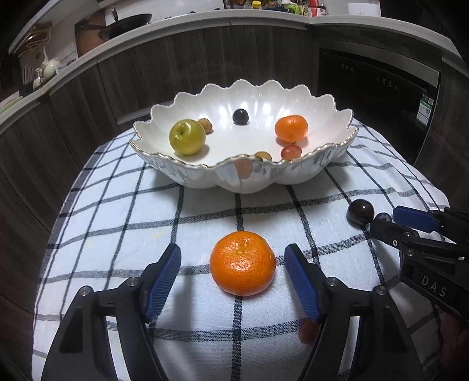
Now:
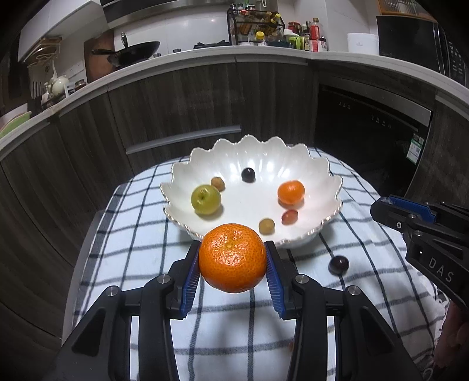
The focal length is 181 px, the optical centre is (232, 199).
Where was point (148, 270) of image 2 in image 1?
[114, 222]
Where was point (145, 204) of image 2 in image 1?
[124, 156]
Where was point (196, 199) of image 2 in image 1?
[174, 134]
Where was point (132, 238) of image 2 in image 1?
[104, 190]
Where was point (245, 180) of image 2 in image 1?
[237, 123]
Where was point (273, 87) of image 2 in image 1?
[271, 50]
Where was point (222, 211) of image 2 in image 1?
[208, 151]
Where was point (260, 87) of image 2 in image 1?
[257, 50]
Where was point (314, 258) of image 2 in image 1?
[326, 204]
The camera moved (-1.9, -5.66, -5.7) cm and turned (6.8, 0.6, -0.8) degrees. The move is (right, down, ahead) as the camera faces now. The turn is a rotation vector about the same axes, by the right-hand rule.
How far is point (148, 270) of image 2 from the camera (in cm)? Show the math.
Same point in image 1: (114, 222)
Lens distortion: too large to triangulate
Depth ≈ 22.6 cm
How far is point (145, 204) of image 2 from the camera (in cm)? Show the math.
Same point in image 1: (124, 156)
Lens distortion: too large to triangulate
Depth ≈ 33.5 cm
